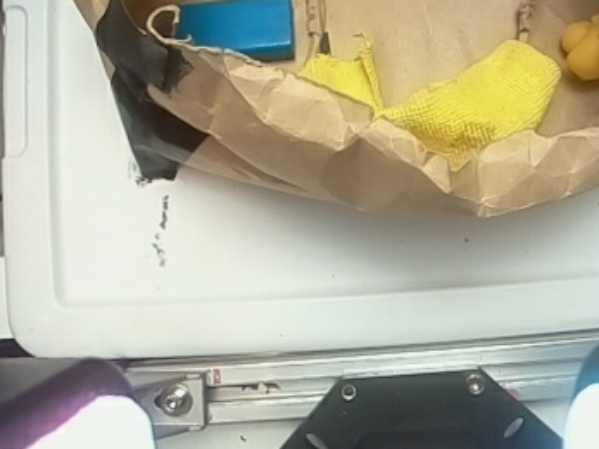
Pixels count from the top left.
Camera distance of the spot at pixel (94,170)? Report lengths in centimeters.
30.5 centimeters
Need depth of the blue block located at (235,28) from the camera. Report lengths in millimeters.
283 millimeters
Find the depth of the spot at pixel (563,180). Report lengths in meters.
0.178 meters
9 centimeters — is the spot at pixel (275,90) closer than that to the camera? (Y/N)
N
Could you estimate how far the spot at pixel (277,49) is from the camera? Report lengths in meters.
0.282 meters
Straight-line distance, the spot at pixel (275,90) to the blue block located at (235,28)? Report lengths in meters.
0.119 meters
